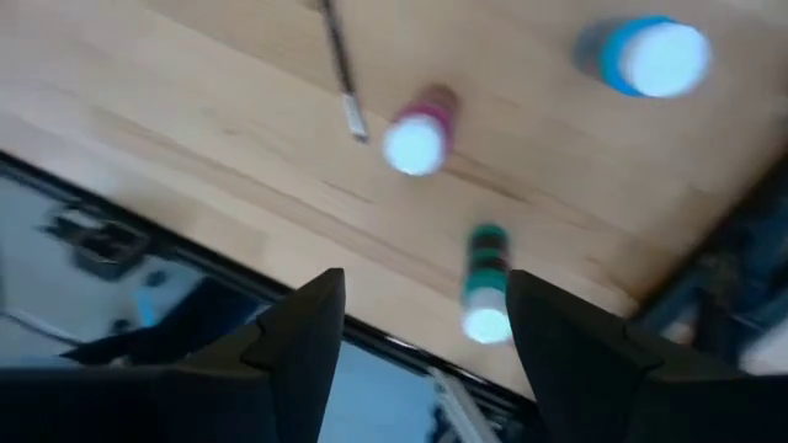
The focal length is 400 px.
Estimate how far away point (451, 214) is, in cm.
31.2
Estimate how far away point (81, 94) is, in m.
0.34
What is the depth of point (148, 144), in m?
0.34
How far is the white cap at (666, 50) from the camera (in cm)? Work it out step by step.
Real size ≈ 2.7 cm
Edge pixels: (666, 23), (666, 96)
Apparent size = 96 - 23 = 73 px
Depth = focal length * real size / apparent size = 400 * 2.7 / 73 = 14.8 cm
